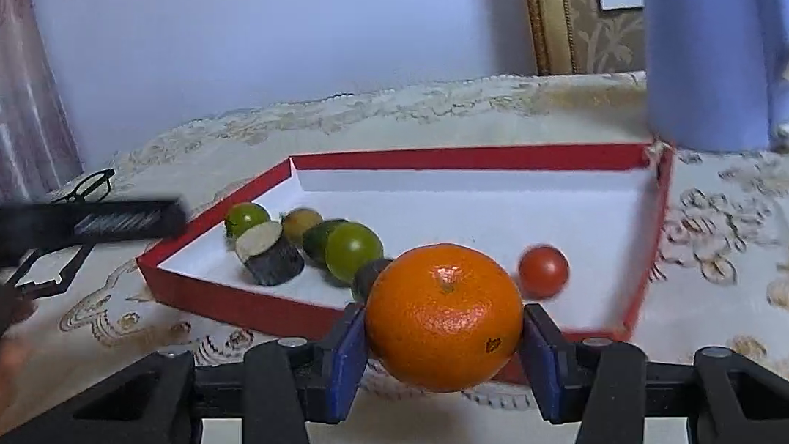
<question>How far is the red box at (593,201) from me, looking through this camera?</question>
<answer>Roughly 14.2 inches from the viewpoint.</answer>
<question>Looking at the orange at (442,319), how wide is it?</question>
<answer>About 1.4 inches.</answer>
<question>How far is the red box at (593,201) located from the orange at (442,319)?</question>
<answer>About 10.4 inches.</answer>
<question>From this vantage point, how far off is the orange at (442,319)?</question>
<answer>Approximately 4.6 inches.</answer>
